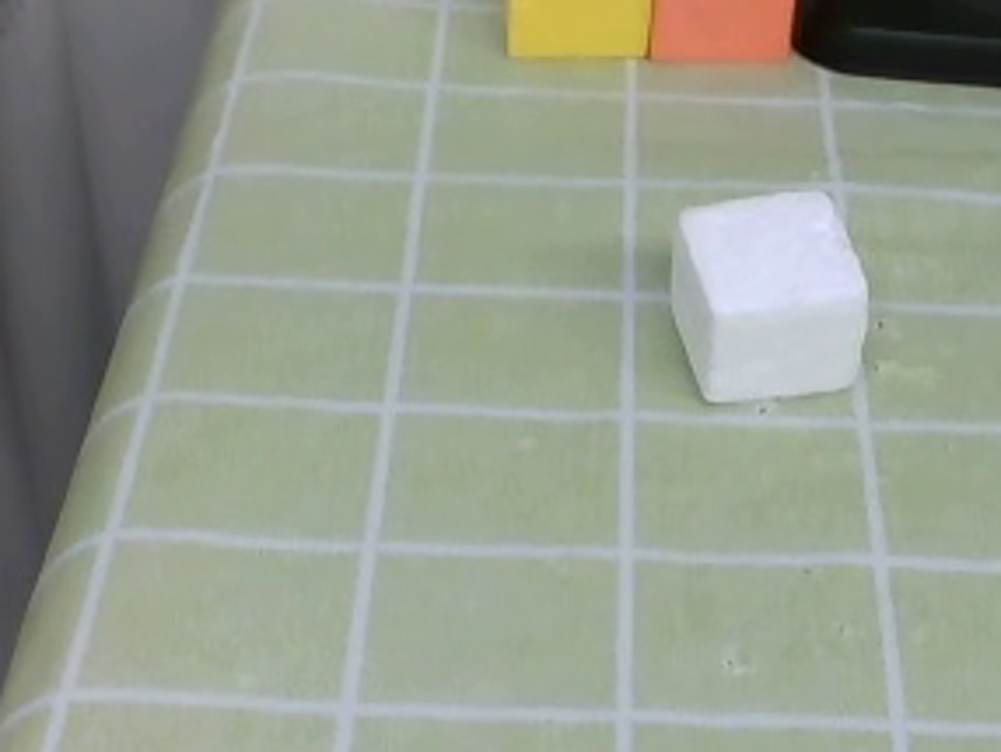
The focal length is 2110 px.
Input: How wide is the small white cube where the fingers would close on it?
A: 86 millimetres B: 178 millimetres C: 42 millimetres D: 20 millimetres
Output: C
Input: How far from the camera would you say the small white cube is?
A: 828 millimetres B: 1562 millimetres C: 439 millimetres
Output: C
